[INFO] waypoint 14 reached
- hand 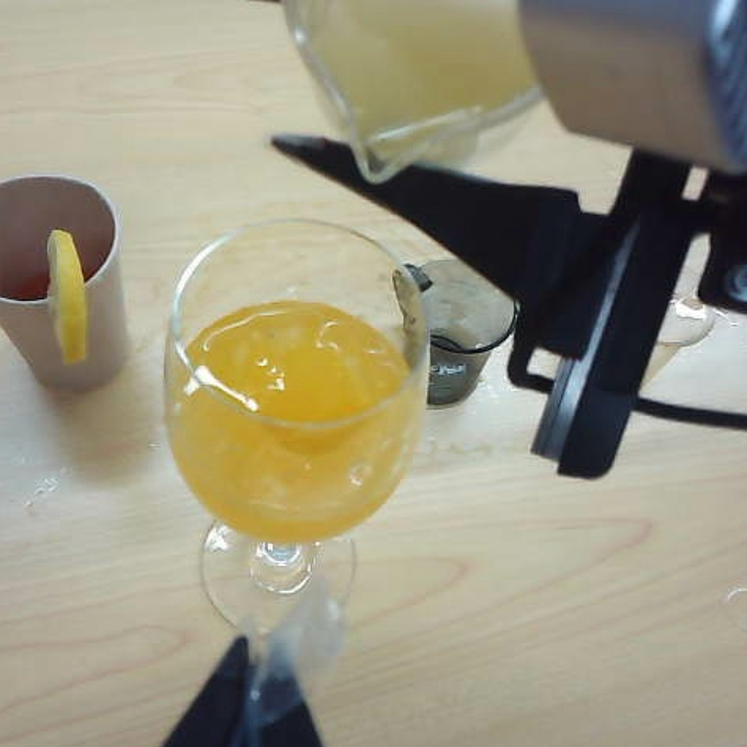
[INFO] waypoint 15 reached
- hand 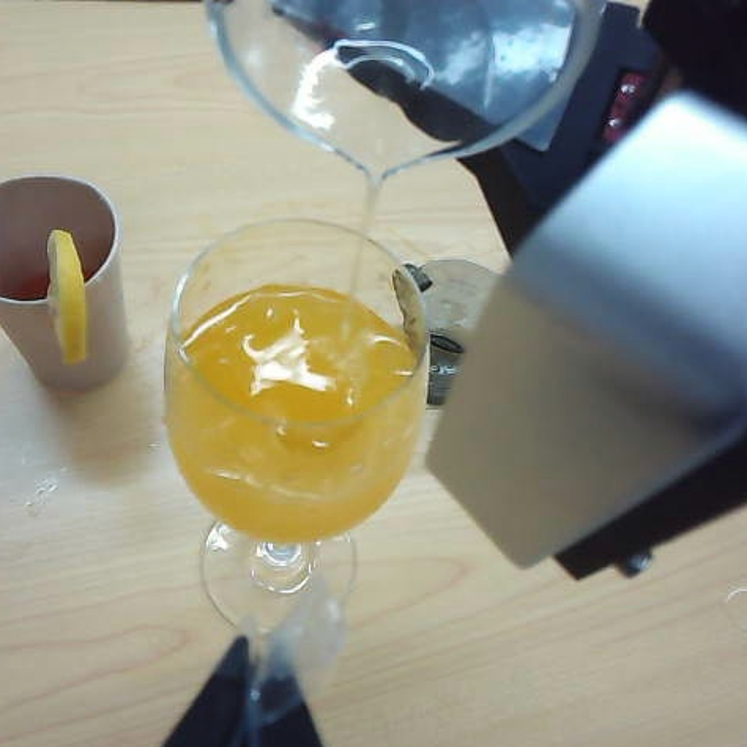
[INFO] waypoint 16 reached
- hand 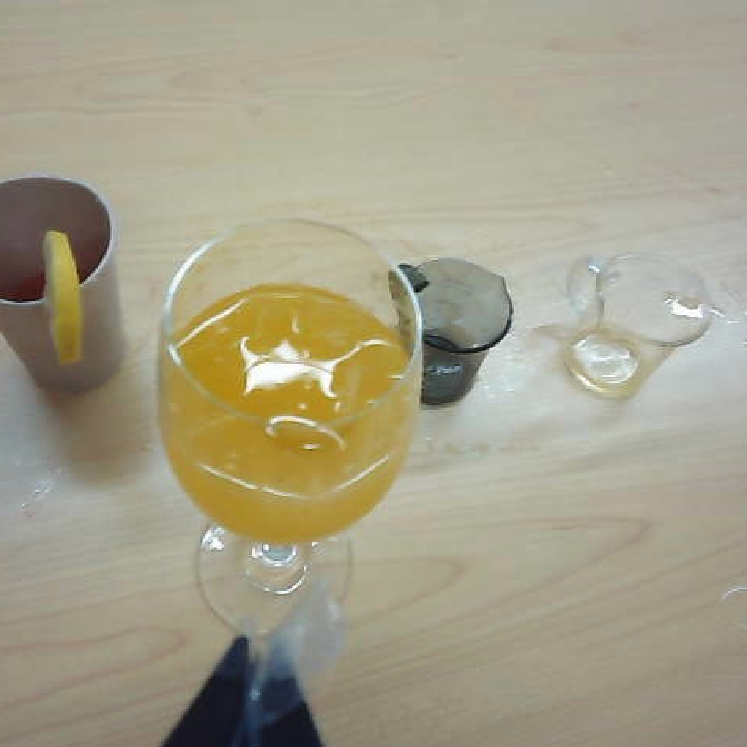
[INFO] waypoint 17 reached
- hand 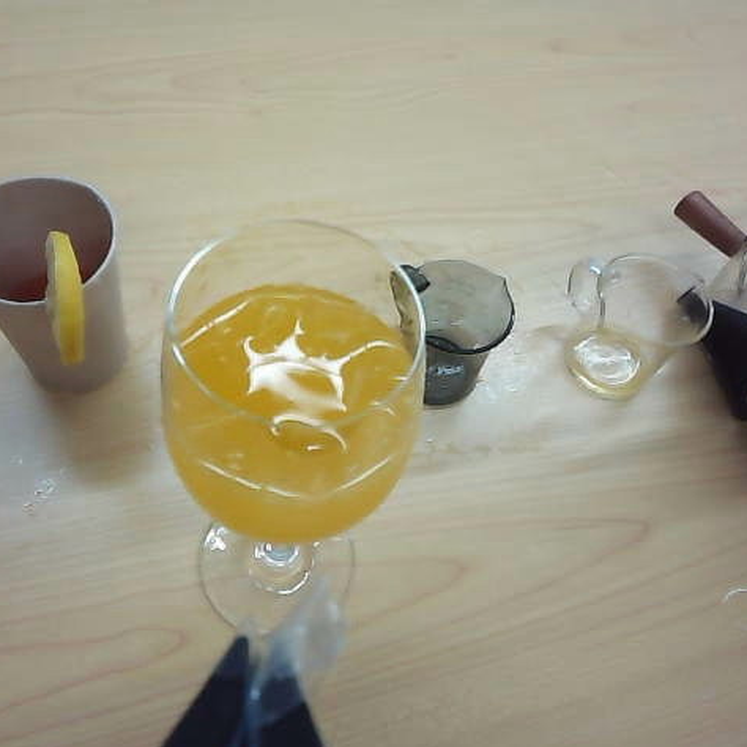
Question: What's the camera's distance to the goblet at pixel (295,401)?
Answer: 7.6 inches.

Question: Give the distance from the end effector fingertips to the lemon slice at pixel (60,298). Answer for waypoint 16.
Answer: 8.3 inches.

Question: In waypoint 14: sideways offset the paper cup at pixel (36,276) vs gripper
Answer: Left by 5.7 inches.

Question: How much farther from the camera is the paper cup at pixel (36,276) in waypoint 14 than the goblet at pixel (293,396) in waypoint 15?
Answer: 7.4 inches.

